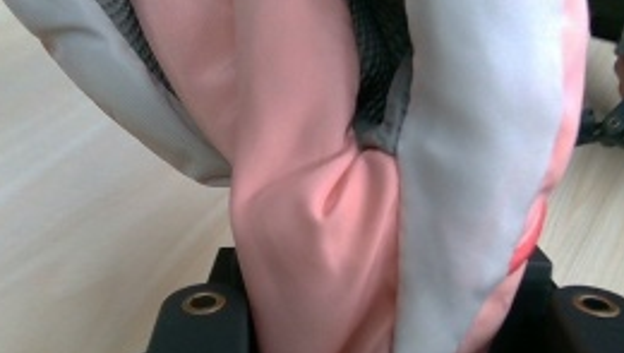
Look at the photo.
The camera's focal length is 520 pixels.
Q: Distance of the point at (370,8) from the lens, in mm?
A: 76 mm
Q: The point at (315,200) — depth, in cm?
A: 6.9 cm
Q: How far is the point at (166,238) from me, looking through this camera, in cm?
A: 22.9 cm
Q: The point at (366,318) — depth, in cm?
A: 7.1 cm
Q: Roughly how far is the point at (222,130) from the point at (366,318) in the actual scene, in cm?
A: 3.6 cm
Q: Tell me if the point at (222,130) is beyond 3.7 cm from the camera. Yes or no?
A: yes
